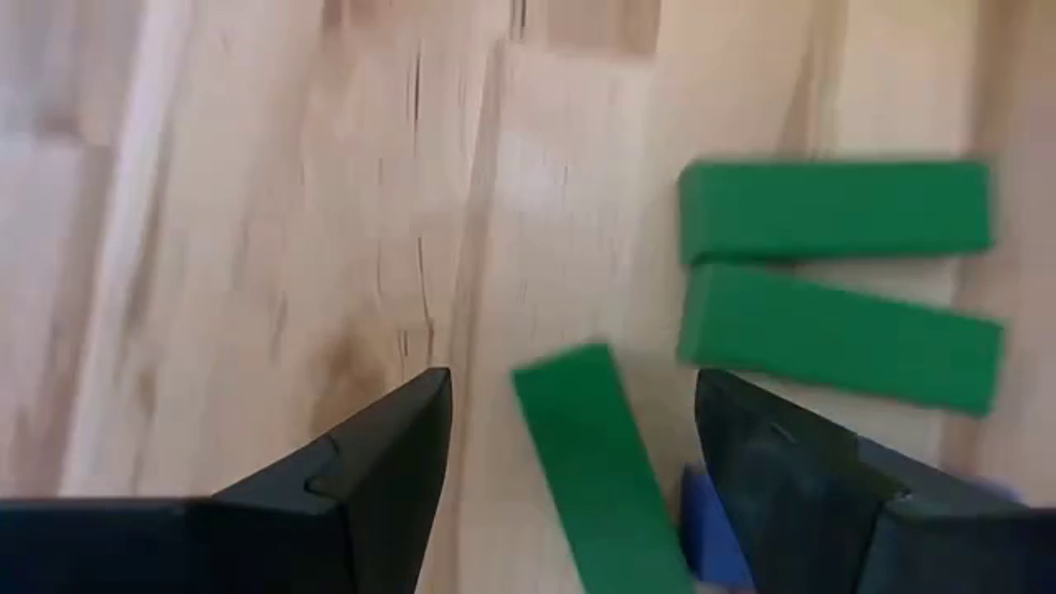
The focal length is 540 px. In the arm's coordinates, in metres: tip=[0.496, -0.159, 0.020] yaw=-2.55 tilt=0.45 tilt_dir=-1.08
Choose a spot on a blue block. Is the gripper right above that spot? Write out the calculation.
Blue block: at (711, 528)
Spot straight below the gripper: (573, 390)
Error right in the image ≈ 0.032 m
Error up in the image ≈ -0.033 m
Image right, in the arm's axes = (cos(yaw), sin(yaw)) = (cos(-2.55), sin(-2.55)) = (-0.830, -0.558)
Image up, in the arm's axes = (-sin(yaw), cos(yaw)) = (0.558, -0.830)
Move = error right × image right + error up × image up = 0.032 × (-0.830, -0.558) + (-0.033) × (0.558, -0.830) = (-0.045, 0.010) m
New position = tip + move = (0.496, -0.159) + (-0.045, 0.010) = (0.451, -0.149) m
Length of the move = √((-0.045)² + 0.010²) = 0.046 m
Lined up (within 0.02 m)? 0.046 ≥ 0.02, so no
